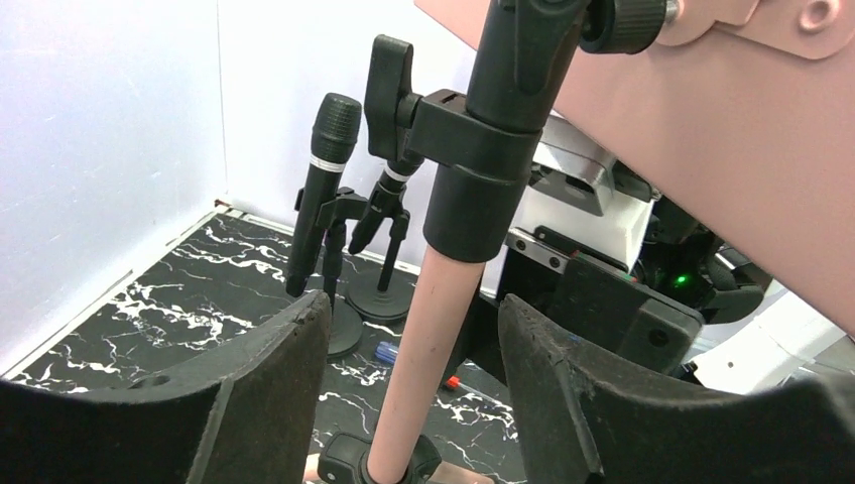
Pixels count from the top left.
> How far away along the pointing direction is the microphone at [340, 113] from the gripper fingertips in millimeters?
277
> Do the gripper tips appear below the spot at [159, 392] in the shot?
no
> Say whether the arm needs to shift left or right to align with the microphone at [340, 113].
left
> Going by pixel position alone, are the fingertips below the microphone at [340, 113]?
yes
